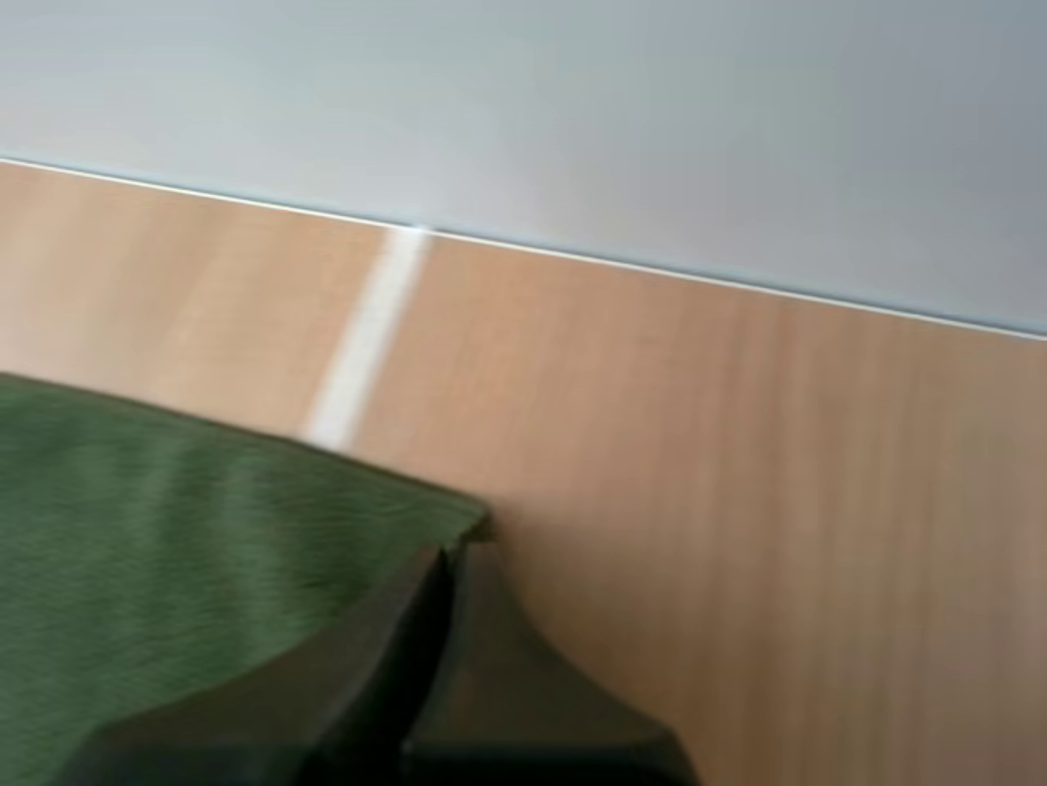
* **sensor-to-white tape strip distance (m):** 0.17
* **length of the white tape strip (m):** 0.07
